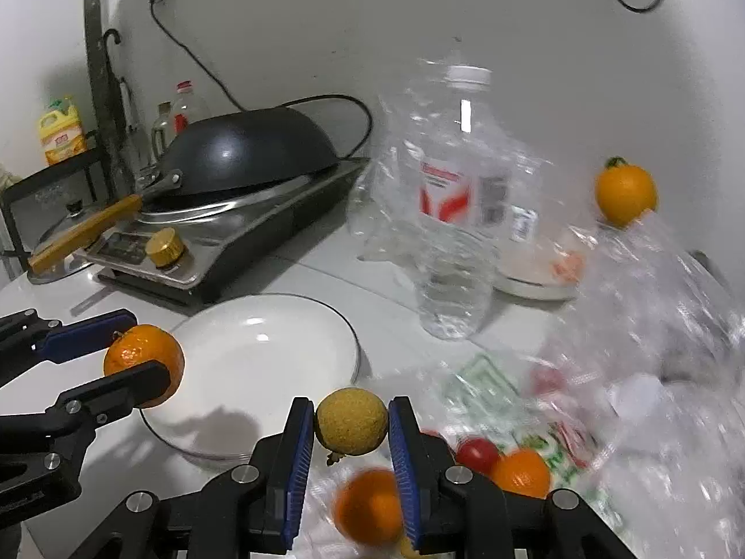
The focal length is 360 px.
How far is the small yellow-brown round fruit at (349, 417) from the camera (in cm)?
12.0
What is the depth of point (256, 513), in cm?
6.8
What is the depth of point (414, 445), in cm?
9.0
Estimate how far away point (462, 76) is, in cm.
19.9
